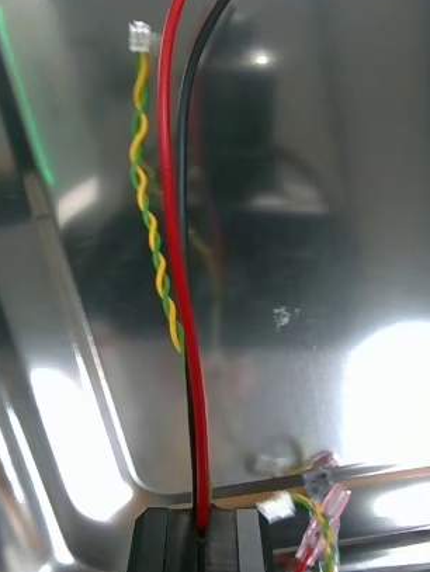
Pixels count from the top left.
Question: So how far is the spot at (187, 101) from the spot at (31, 454) (mm)? Answer in JSON.
Answer: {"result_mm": 106}

Question: Estimate the depth separation of the spot at (394, 488) relative to the spot at (333, 2). Give it in mm. Answer in JSON.
Answer: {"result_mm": 42}

Question: How far away does the spot at (31, 454) sit from the point where this was shot (mm)? Answer in JSON.
Answer: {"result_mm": 158}

Question: Find the distance between the spot at (144, 182) and the camera. Give it in mm. Answer in JSON.
Answer: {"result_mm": 131}

Question: Quick one: depth of the spot at (42, 193) (mm)? Answer in JSON.
Answer: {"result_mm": 134}

Question: Tell me if the spot at (187, 101) is nearer to the camera than 200 mm. Answer in JSON.
Answer: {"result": true}

